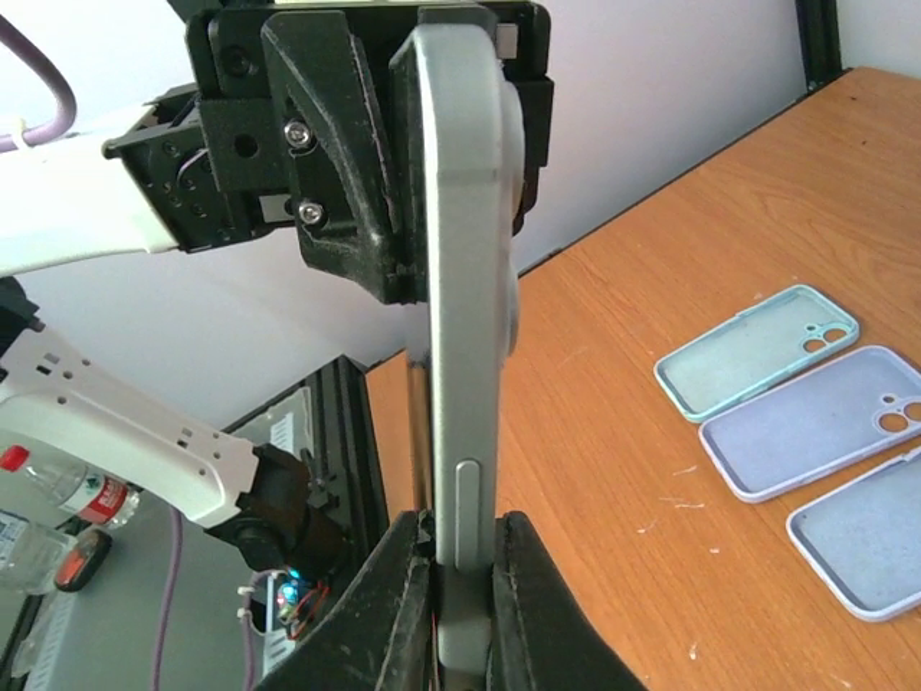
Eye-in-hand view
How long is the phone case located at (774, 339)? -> 153mm
